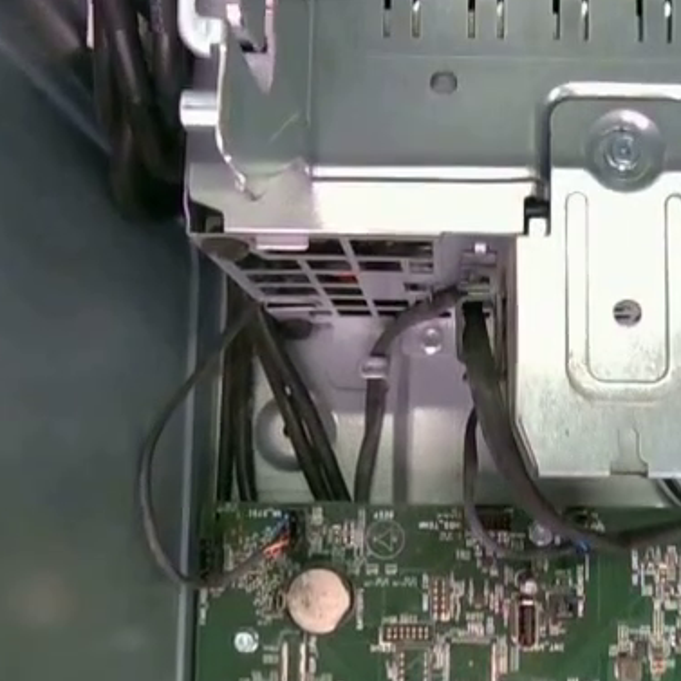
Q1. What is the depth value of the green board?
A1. ~23.1 cm

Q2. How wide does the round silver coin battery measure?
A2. ~2.0 cm

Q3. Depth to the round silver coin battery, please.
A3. ~22.5 cm

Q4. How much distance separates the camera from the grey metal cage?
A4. ~15.5 cm

